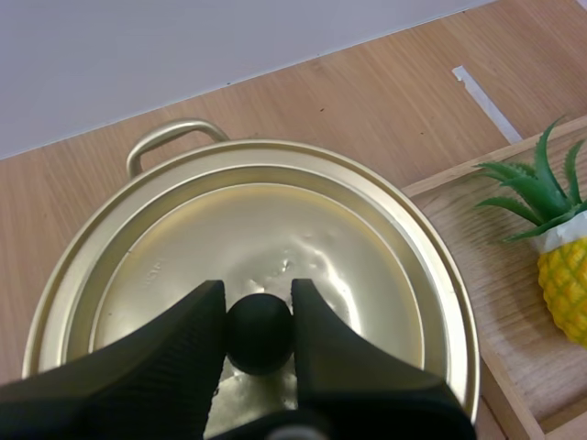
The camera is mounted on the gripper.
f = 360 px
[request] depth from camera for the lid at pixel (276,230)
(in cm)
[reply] 16.6 cm
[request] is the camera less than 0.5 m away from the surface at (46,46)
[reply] yep
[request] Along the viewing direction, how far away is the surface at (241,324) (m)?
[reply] 0.119 m
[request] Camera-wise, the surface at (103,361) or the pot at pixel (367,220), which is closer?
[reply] the surface at (103,361)
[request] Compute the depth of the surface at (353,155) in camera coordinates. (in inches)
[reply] 10.7 in
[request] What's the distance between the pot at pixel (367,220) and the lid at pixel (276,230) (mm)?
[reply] 43 mm
